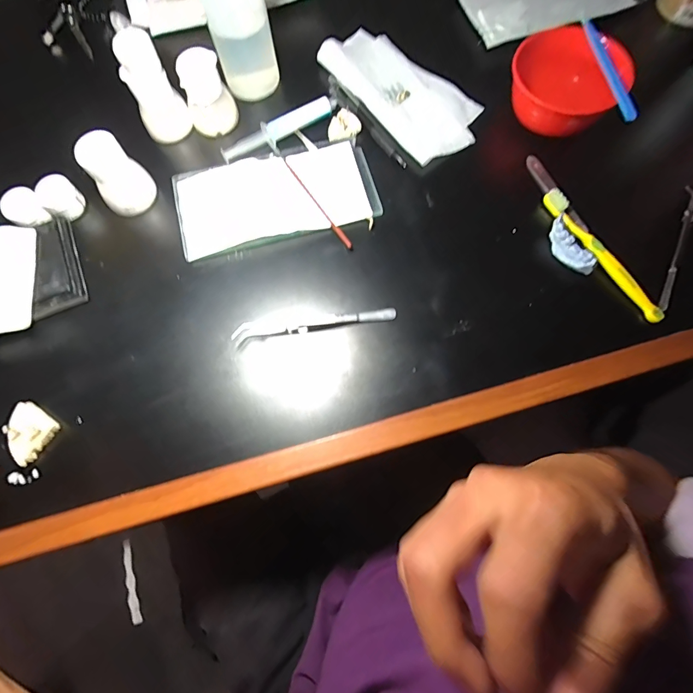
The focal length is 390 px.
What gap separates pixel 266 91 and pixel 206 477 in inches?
16.83

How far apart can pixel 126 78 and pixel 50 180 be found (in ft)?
0.407

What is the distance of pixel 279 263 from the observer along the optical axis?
37.7cm

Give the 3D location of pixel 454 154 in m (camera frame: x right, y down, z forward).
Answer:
(0.116, -0.205, 0.412)

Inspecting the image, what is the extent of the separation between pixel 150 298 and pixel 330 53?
340mm

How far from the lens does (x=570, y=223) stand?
0.372 m

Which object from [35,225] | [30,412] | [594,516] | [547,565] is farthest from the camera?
[35,225]

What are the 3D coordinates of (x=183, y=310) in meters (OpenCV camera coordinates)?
(-0.154, -0.034, 0.363)

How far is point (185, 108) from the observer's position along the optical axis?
0.413 m

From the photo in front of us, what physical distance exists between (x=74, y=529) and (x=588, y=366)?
444 mm

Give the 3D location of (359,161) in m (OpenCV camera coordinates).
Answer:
(0.014, -0.196, 0.407)

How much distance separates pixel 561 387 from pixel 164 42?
2.003ft

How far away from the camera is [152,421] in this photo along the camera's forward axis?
33.8cm

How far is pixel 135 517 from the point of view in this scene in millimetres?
306

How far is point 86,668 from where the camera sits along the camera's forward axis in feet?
3.121

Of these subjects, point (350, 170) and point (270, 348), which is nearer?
point (270, 348)

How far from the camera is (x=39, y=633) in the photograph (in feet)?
3.077

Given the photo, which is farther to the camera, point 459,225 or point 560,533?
point 459,225

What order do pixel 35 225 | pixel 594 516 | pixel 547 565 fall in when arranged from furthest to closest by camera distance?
pixel 35 225 > pixel 594 516 > pixel 547 565

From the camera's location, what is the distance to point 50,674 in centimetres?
92.0

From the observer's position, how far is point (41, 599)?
3.148 feet

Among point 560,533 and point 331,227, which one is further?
point 331,227

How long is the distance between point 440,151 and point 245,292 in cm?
25.3
